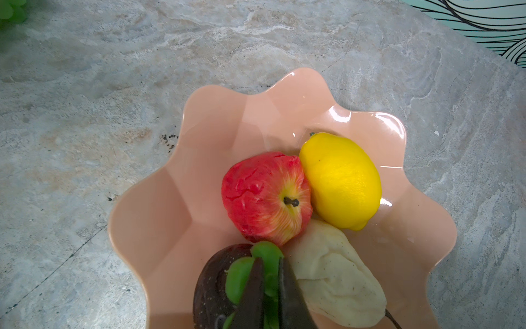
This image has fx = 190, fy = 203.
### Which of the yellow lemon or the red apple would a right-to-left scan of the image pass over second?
The red apple

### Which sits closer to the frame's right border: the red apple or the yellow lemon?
The yellow lemon

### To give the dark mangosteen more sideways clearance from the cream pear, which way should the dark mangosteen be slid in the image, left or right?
Left

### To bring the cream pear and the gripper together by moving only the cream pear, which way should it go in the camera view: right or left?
Left

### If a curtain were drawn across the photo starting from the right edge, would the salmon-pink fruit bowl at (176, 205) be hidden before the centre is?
No

